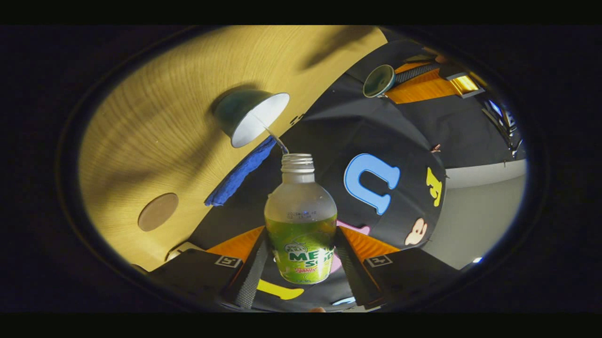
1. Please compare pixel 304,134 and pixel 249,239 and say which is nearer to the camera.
pixel 249,239
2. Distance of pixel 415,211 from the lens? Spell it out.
six hundred twenty-nine millimetres
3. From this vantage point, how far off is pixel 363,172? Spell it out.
six hundred twenty-three millimetres
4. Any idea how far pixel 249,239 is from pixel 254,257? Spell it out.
thirty-one millimetres
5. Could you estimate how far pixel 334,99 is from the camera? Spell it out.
six hundred twenty-three millimetres
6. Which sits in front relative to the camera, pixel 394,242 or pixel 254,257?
pixel 254,257
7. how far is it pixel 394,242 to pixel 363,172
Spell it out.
four hundred eighty-eight millimetres
